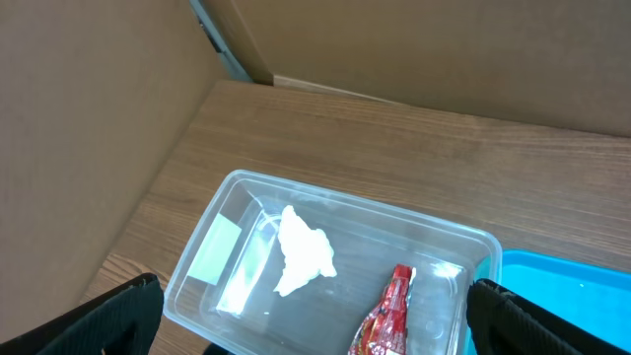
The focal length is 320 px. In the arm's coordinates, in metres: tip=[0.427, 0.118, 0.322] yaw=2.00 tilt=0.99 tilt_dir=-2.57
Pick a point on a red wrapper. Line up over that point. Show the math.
Red wrapper: at (382, 333)
Going straight down, the gripper lands at: (371, 341)
Error right in the image ≈ 0.012 m
Error up in the image ≈ 0.008 m
Image right, in the arm's axes = (cos(yaw), sin(yaw)) = (cos(2.00), sin(2.00)) = (-0.416, 0.909)
Image up, in the arm's axes = (-sin(yaw), cos(yaw)) = (-0.909, -0.416)
Move = error right * image right + error up * image up = 0.012 * (-0.416, 0.909) + 0.008 * (-0.909, -0.416) = (-0.012, 0.008) m
New position = tip + move = (0.427, 0.118) + (-0.012, 0.008) = (0.415, 0.126) m
Length of the move = sqrt((-0.012)^2 + 0.008^2) = 0.014 m
Lined up to begin with (within 0.02 m)? 0.014 < 0.02, so yes
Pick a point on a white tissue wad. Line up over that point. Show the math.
White tissue wad: at (306, 247)
Going straight down, the gripper lands at: (371, 341)
Error right in the image ≈ -0.070 m
Error up in the image ≈ 0.104 m
Image right, in the arm's axes = (cos(yaw), sin(yaw)) = (cos(2.00), sin(2.00)) = (-0.416, 0.909)
Image up, in the arm's axes = (-sin(yaw), cos(yaw)) = (-0.909, -0.416)
Move = error right * image right + error up * image up = -0.070 * (-0.416, 0.909) + 0.104 * (-0.909, -0.416) = (-0.065, -0.107) m
New position = tip + move = (0.427, 0.118) + (-0.065, -0.107) = (0.362, 0.011) m
Length of the move = sqrt((-0.065)^2 + (-0.107)^2) = 0.125 m
Lined up to begin with (within 0.02 m)? 0.125 >= 0.02, so no
